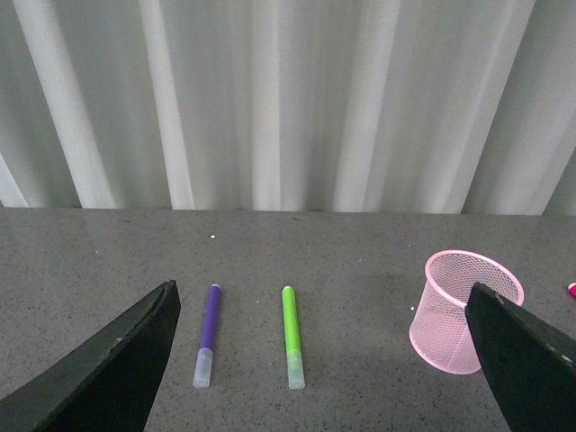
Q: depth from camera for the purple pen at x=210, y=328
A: 403 millimetres, roughly.
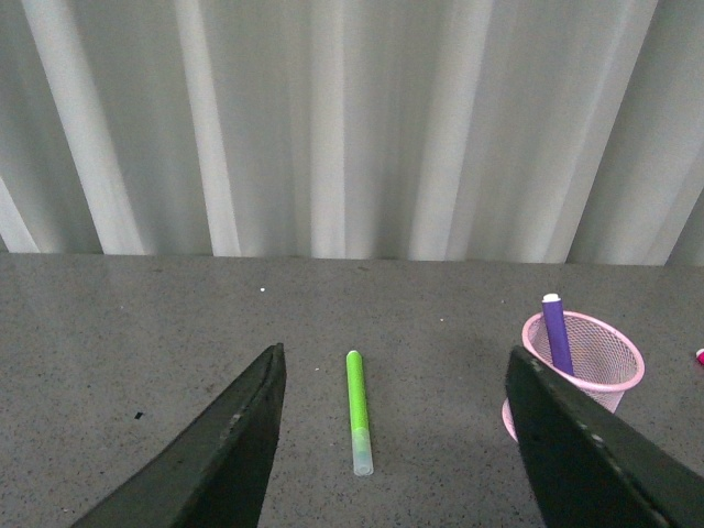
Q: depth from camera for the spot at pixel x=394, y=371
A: 454 millimetres, roughly.
